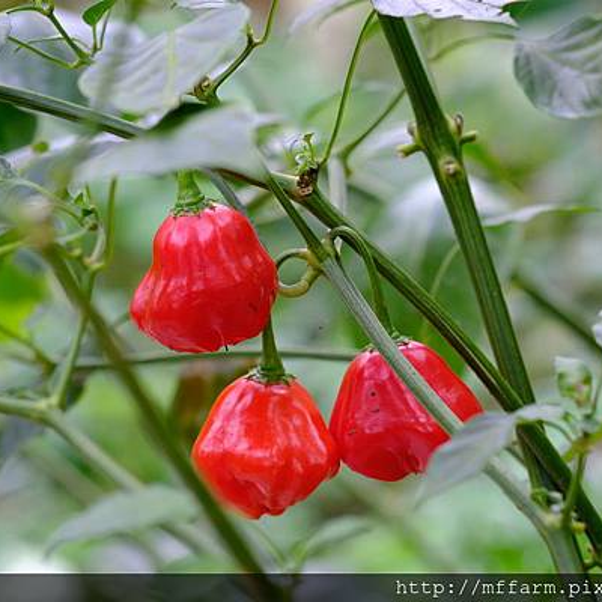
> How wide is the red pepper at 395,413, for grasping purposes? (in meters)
0.044
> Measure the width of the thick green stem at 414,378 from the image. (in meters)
0.005
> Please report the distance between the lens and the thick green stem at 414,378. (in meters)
0.490
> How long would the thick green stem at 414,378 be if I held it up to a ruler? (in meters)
0.144
